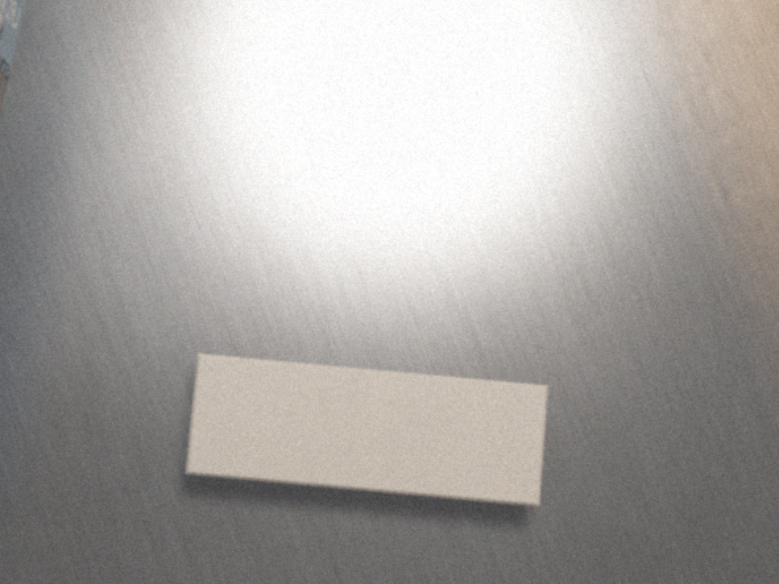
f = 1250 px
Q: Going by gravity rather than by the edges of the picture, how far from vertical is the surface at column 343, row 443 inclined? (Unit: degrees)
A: about 90 deg
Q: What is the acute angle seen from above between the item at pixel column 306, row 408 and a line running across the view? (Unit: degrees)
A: about 5 deg
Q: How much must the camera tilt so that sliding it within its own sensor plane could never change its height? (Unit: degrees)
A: about 6 deg
